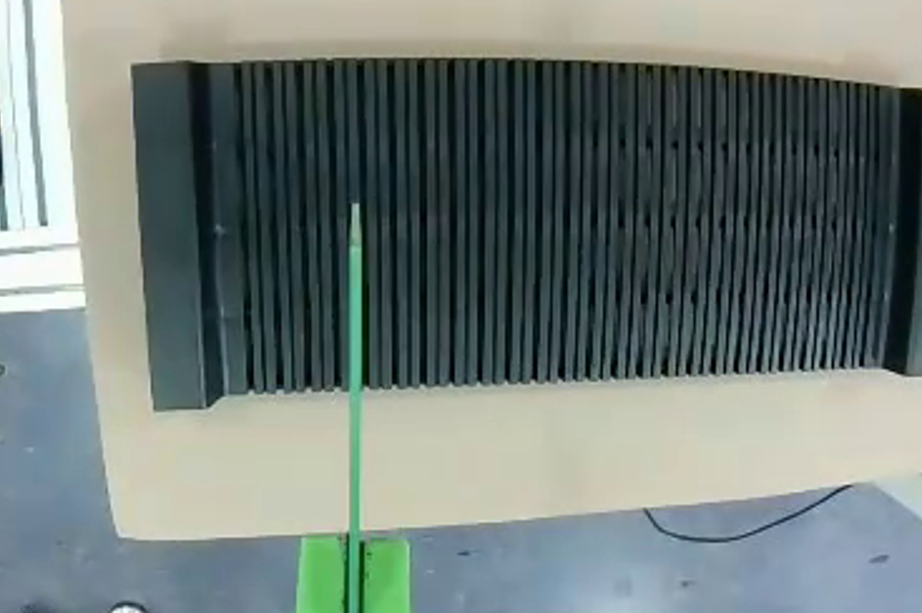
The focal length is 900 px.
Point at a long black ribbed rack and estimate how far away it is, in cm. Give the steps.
Pixel: (579, 222)
Opposite edges: (543, 62), (557, 381)
Size in the image = sqrt((557 - 543)**2 + (381 - 62)**2) = 319 px
True size ~ 17.7 cm
Distance = focal length * true size / size in the image = 900 * 17.7 / 319 = 49.9 cm
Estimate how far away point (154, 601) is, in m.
1.53
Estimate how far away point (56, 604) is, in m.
1.52
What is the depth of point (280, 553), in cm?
151.7
